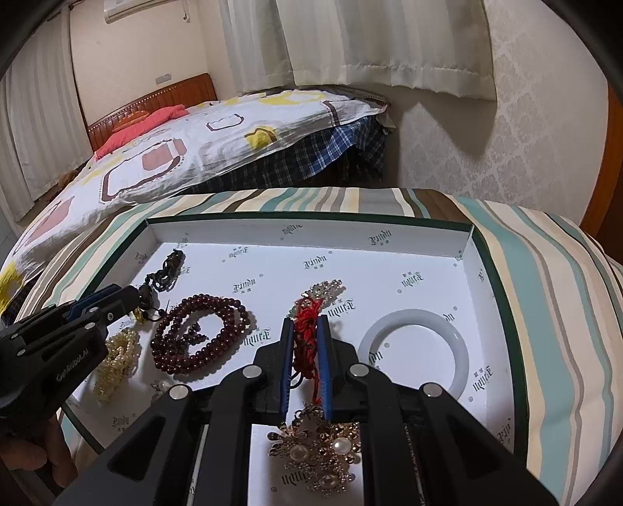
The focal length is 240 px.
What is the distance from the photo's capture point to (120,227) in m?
0.308

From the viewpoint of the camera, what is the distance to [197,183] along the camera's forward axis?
0.502 meters

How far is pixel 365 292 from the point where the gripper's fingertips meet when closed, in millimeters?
57

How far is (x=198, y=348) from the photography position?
147 mm

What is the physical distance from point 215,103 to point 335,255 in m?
2.205

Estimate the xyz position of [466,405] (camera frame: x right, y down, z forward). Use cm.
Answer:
(9.2, 7.9, 9.5)

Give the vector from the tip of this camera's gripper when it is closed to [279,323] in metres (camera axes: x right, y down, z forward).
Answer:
(-0.018, 0.002, 0.026)

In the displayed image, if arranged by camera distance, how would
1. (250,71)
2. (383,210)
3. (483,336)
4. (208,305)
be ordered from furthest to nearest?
(250,71) → (383,210) → (208,305) → (483,336)

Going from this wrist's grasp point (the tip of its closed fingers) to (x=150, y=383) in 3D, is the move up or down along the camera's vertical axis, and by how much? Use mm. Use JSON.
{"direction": "down", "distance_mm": 47}

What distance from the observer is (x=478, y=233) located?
143 millimetres

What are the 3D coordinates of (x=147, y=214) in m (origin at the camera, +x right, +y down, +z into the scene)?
(-0.253, -0.084, 0.319)

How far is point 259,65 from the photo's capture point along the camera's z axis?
853mm

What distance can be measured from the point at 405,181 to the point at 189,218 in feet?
2.664

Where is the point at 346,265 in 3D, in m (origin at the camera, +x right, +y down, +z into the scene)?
(0.033, -0.001, 0.184)

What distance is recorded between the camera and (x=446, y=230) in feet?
0.522

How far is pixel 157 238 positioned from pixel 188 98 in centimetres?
249.0

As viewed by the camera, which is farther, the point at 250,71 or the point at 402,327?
the point at 250,71

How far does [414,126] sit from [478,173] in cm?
26.2

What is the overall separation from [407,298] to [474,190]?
2.165ft

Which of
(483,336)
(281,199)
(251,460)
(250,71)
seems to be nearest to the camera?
(251,460)

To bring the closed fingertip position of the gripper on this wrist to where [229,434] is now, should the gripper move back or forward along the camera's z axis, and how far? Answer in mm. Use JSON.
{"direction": "back", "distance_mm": 83}

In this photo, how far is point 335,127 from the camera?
0.613 meters

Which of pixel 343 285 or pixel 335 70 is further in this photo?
pixel 335 70

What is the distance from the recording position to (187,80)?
165.9 cm

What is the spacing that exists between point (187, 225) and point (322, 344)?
0.195m

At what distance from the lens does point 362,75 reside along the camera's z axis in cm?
54.3

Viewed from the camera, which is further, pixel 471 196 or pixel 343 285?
pixel 471 196
